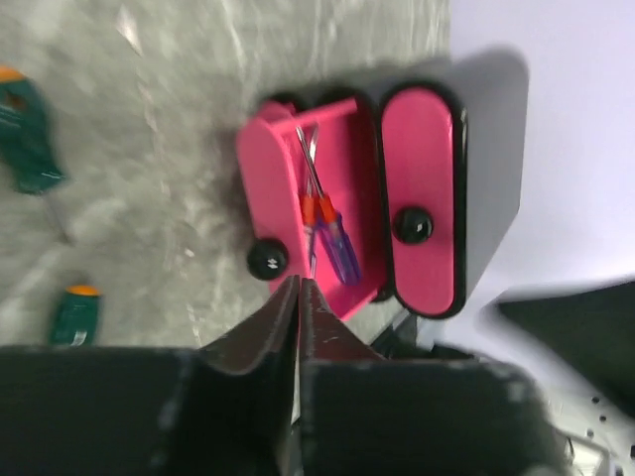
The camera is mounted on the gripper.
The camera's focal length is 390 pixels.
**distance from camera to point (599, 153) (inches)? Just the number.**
24.8

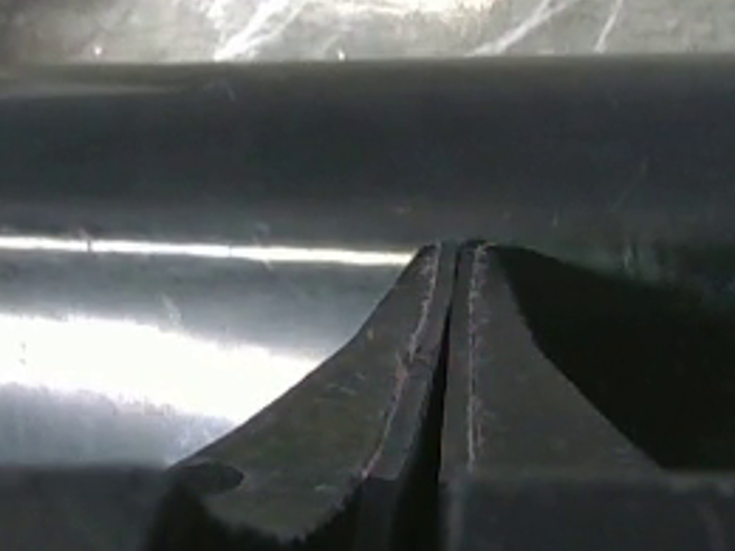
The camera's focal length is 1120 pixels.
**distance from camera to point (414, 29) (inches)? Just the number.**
13.2

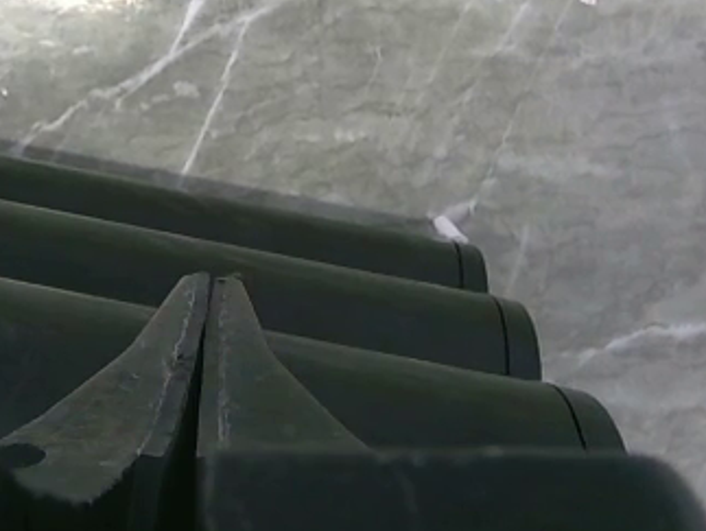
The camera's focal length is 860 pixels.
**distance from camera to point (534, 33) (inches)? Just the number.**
11.8

